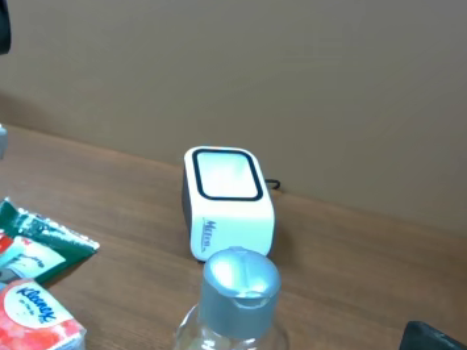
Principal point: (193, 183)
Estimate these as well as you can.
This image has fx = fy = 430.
Operator: Vector, fingertips to the white box-shaped barcode scanner, camera axes x forward, y left, z up, cm.
Robot: 35.0, -3.7, 1.2
Operator: How far and in which direction is the red-and-white packet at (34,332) from the gripper's fingertips? Give it as x, y, z in cm using camera axes x forward, y left, z up.
Robot: 10.3, 7.3, -3.4
